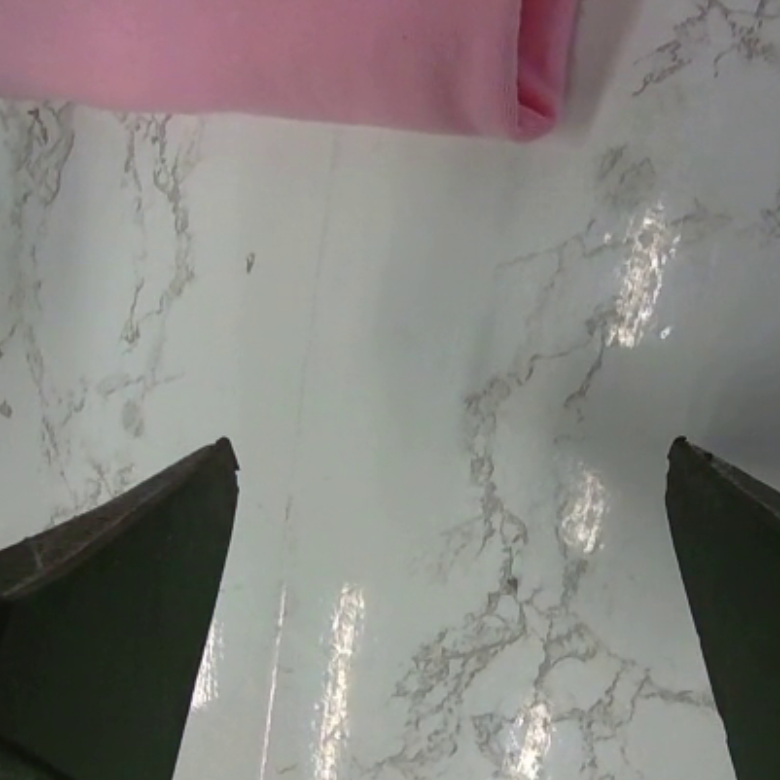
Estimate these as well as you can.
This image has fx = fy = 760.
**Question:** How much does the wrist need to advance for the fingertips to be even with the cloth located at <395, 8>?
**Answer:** 64 mm.

